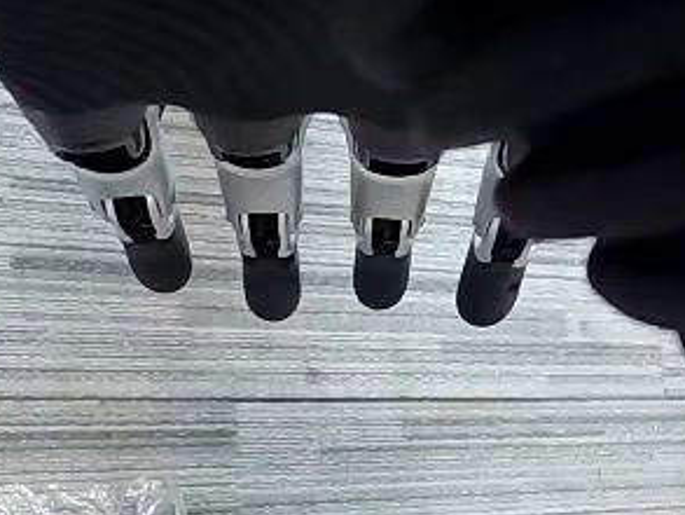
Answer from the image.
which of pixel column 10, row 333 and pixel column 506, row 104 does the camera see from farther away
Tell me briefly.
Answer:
Probably pixel column 10, row 333.
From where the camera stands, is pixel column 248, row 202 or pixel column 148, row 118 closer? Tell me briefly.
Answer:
Pixel column 148, row 118 is nearer the lens.
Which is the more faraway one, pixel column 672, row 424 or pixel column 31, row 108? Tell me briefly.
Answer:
That would be pixel column 672, row 424.
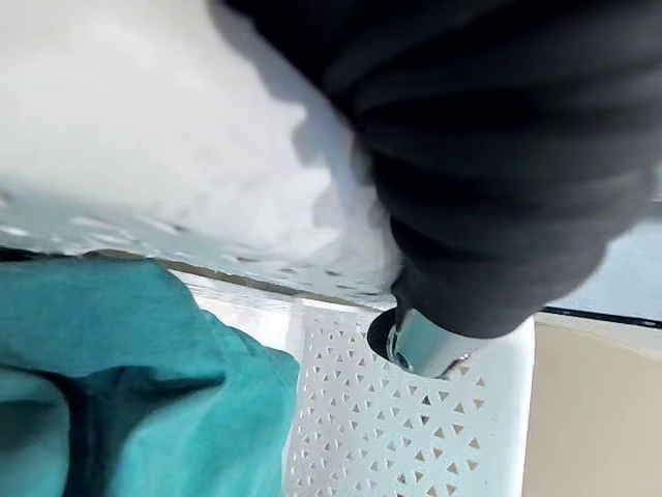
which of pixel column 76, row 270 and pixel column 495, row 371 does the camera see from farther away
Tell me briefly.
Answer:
Probably pixel column 495, row 371.
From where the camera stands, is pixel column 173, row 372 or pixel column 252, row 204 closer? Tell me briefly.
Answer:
Pixel column 252, row 204 is nearer the lens.
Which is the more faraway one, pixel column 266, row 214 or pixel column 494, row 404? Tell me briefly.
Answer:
That would be pixel column 494, row 404.
